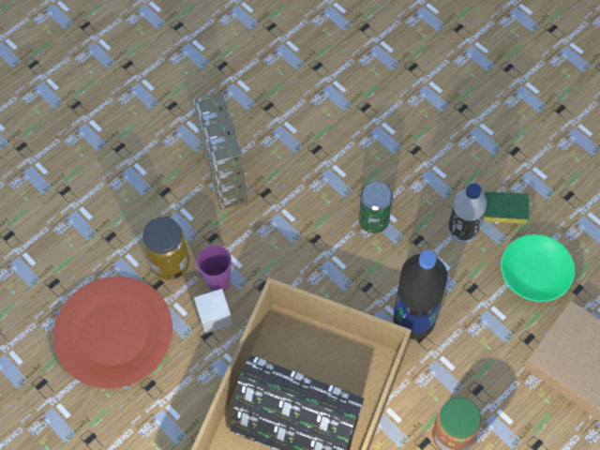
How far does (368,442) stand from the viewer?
2068 mm

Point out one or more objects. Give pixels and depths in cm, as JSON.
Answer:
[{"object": "box", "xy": [292, 410], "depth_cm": 205.5}, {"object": "bowl", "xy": [537, 267], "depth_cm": 232.8}]

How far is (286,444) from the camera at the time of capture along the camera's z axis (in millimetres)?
2123

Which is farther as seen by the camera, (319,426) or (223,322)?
(223,322)

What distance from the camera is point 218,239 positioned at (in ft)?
7.774

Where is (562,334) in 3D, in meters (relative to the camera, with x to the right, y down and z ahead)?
(0.523, 0.218, 2.215)

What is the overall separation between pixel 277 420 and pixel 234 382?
0.147m

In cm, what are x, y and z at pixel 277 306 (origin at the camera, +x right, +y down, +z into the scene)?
(-4.6, 16.8, 229.9)

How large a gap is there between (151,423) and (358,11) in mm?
1082

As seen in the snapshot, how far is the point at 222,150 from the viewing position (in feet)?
7.284

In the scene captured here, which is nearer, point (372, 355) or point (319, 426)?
point (319, 426)

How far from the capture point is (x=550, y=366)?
2.187 m

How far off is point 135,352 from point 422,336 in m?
0.585

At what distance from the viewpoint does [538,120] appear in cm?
248.6

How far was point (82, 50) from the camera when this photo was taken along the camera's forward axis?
258.4 centimetres

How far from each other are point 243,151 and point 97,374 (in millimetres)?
590

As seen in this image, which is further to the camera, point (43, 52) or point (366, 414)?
point (43, 52)

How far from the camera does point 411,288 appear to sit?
2.057 meters
